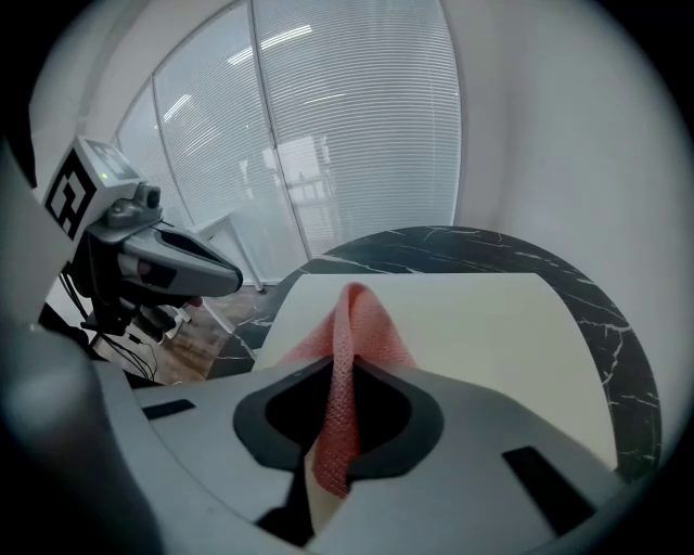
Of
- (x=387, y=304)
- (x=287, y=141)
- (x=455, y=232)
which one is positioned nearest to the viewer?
(x=387, y=304)

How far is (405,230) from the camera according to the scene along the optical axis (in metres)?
0.427

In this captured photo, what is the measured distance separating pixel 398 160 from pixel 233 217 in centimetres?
126.5

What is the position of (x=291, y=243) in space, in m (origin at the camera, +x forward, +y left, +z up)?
(1.220, 0.432, 0.253)

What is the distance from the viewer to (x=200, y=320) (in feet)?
4.106

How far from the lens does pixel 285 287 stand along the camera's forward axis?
304 millimetres

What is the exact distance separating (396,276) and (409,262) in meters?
0.139

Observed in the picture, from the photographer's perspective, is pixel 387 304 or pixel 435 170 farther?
pixel 435 170

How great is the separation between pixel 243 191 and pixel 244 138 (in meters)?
0.369

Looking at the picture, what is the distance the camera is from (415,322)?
0.138 meters

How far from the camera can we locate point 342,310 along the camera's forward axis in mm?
122

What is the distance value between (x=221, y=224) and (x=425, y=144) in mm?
1510

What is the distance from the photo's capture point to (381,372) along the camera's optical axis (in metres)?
0.078

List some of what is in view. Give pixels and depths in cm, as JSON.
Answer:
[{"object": "board", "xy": [489, 324], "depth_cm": 11.8}, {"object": "cloth", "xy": [352, 324], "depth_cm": 12.0}]

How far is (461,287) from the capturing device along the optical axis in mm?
158

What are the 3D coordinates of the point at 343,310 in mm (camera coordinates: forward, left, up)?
(122, 3, -26)

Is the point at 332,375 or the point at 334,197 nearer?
the point at 332,375

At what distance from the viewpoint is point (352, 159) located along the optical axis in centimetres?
83.2
